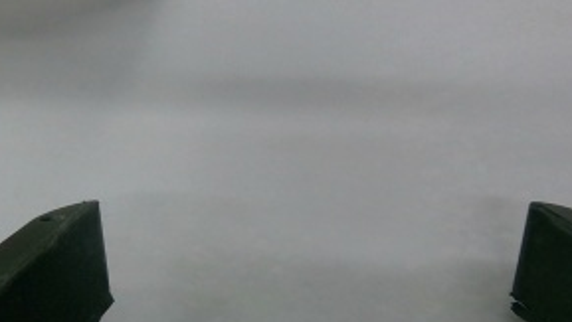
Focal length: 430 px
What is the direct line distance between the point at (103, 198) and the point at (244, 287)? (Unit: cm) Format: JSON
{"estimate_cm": 5.3}
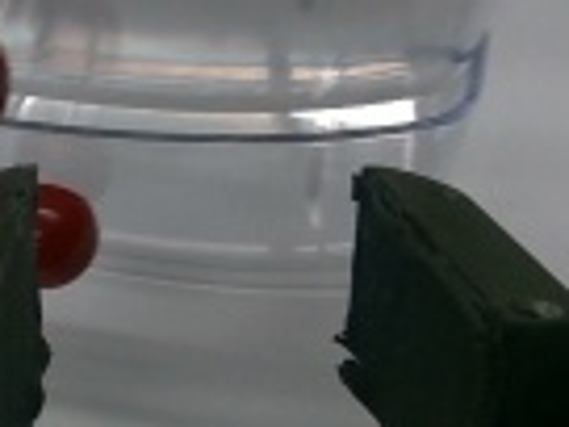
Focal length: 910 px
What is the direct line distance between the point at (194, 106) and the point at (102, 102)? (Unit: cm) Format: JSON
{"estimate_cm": 2.1}
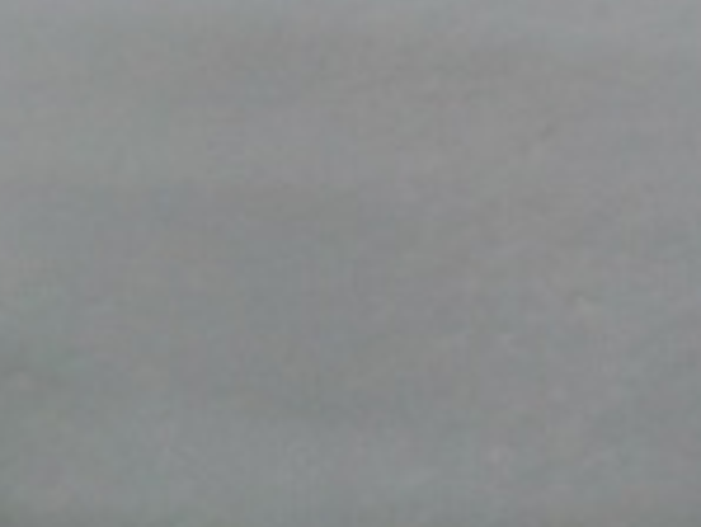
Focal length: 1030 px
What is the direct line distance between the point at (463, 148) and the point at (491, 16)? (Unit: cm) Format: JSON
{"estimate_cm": 2.2}
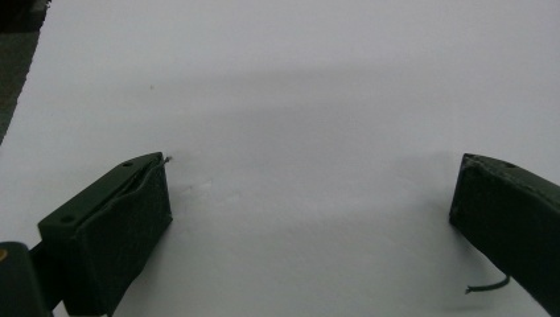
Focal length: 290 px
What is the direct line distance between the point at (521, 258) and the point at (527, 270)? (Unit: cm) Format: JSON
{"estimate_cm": 0.3}
